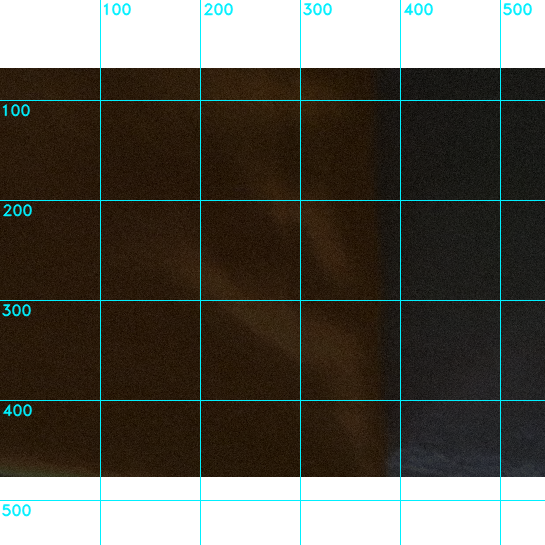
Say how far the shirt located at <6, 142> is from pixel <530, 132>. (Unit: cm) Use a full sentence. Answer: The actual distance between the shirt located at <6, 142> and pixel <530, 132> is close to 10.6 centimeters.
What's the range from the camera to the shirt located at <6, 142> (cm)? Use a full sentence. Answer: In camera coordinates, the shirt located at <6, 142> has a depth of 14.4 centimeters.
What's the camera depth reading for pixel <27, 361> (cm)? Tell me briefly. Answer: From the lens, pixel <27, 361> is about 15.5 centimeters away.
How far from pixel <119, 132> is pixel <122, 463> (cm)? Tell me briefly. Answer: The distance from pixel <122, 463> to pixel <119, 132> is 7.4 centimeters.
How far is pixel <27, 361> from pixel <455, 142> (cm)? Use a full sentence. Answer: Taking depth into account, pixel <27, 361> and pixel <455, 142> are 10.4 centimeters apart.
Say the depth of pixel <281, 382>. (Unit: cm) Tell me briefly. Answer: The range from the camera to pixel <281, 382> is 14.1 centimeters.
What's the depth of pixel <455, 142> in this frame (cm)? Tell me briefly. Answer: Pixel <455, 142> sits 13.6 centimeters from the camera.
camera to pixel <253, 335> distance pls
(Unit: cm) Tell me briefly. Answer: From the lens, pixel <253, 335> is about 14.0 centimeters away.
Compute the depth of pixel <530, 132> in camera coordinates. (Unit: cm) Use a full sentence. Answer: The distance between the camera and pixel <530, 132> comes out to 13.3 centimeters.
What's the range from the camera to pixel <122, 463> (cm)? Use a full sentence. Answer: From the look of it, pixel <122, 463> is 15.4 centimeters from the camera.
